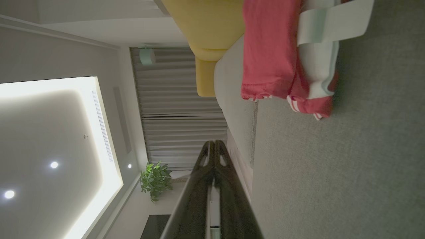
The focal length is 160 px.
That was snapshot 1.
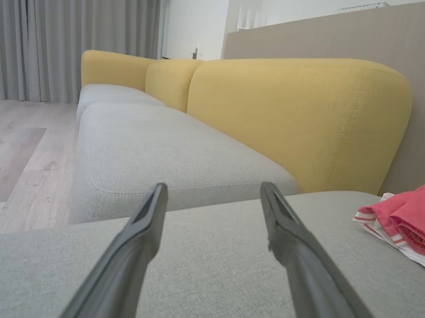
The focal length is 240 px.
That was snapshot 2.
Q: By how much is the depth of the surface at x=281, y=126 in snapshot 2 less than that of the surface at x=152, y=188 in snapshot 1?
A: 106.2 in
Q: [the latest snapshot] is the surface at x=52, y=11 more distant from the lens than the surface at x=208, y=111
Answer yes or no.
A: Yes
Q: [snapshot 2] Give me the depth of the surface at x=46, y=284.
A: Approx. 7.2 in
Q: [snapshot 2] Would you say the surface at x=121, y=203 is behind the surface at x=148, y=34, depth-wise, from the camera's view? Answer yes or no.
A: No
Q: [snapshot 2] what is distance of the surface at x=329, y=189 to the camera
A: Approx. 26.4 in
